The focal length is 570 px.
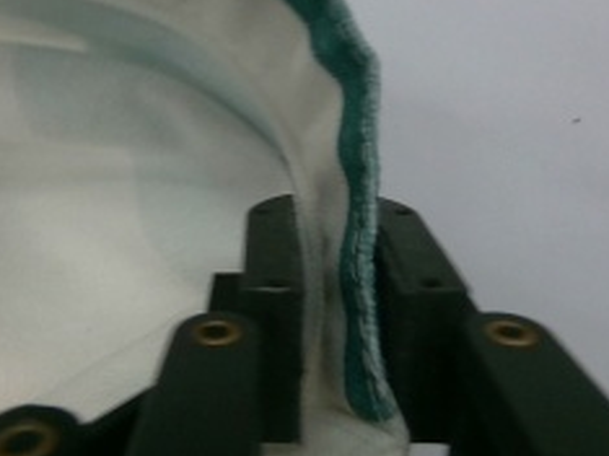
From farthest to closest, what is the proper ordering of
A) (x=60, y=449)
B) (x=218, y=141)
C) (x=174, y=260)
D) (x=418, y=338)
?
(x=218, y=141) → (x=174, y=260) → (x=418, y=338) → (x=60, y=449)

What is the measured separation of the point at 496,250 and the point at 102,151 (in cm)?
11.9

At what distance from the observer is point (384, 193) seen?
173 mm

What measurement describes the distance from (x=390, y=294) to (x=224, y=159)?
0.295 feet

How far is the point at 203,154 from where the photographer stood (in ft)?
0.519

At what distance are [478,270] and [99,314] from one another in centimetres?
10.7

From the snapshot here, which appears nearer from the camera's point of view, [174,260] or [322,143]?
[322,143]

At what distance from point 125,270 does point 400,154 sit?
0.307 ft

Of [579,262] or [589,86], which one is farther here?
[589,86]

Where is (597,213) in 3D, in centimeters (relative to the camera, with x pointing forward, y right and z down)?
(18.7, 9.5, -0.5)

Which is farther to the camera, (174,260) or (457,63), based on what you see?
(457,63)

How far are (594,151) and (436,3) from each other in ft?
0.258

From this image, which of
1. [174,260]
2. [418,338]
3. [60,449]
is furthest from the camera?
[174,260]

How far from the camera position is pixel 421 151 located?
0.182 meters

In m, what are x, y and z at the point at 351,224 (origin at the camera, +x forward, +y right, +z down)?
(0.094, 0.008, -0.001)

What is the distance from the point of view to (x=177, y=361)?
0.065m

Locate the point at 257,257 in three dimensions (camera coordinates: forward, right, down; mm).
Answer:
(83, -7, 4)

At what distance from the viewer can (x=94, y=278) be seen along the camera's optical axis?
0.129 meters

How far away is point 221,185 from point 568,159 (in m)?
0.120

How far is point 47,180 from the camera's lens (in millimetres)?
143

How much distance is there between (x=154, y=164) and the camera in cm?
15.4

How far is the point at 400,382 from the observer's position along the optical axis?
0.078 metres

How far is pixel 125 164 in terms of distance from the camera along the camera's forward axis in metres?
0.152
